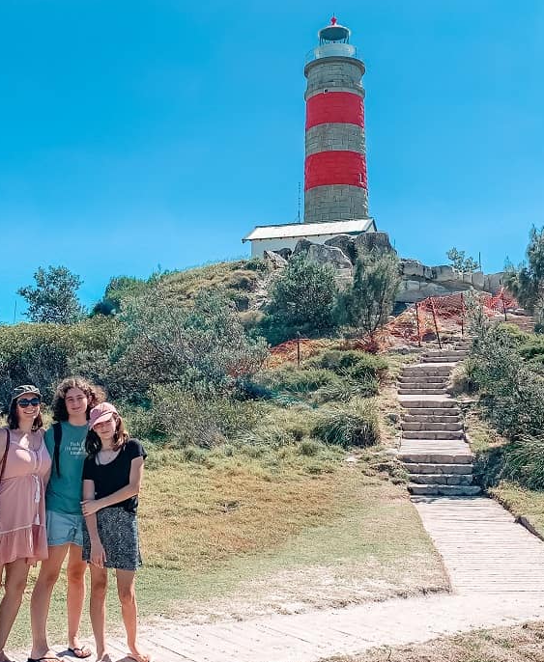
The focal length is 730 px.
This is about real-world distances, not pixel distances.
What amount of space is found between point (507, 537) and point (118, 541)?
5675 mm

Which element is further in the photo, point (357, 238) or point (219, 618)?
point (357, 238)

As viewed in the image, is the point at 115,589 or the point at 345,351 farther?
the point at 345,351

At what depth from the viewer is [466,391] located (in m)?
15.9

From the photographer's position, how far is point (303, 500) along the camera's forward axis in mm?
10359

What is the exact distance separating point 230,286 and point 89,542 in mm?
24041

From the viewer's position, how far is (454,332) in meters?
22.3

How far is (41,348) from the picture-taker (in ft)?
60.1

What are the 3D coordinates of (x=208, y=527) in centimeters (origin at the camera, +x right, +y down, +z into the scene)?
(-77, 239, 896)

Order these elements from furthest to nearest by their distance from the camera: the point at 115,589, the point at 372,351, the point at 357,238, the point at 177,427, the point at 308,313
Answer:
1. the point at 357,238
2. the point at 308,313
3. the point at 372,351
4. the point at 177,427
5. the point at 115,589

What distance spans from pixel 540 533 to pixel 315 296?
15.2m

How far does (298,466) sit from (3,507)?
7.94 meters

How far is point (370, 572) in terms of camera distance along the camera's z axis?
725cm

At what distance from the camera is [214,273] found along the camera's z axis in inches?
1224

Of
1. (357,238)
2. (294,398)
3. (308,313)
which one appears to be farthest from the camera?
(357,238)

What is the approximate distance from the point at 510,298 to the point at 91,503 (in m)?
24.7

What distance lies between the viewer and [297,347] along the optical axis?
20.1 m

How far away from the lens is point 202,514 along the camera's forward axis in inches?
375

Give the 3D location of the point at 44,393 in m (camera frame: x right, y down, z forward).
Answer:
(-5.32, 1.46, 17.24)

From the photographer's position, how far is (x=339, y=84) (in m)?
36.3

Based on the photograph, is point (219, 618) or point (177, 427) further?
point (177, 427)

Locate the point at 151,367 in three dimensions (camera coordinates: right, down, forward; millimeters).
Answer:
(-2739, 820, 16642)

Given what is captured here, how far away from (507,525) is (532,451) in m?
2.41
